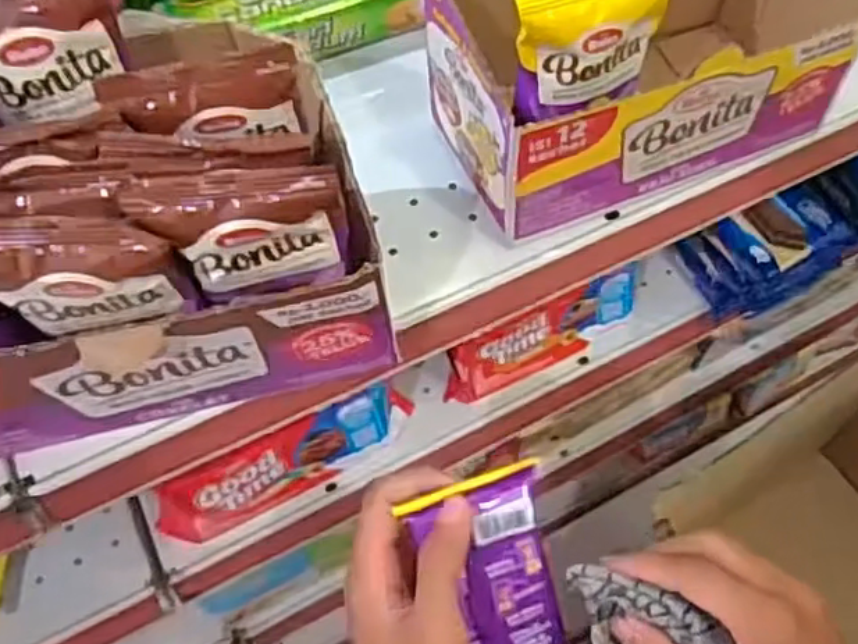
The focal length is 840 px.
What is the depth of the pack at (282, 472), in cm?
57.0
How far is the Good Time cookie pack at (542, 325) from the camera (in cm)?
63.3
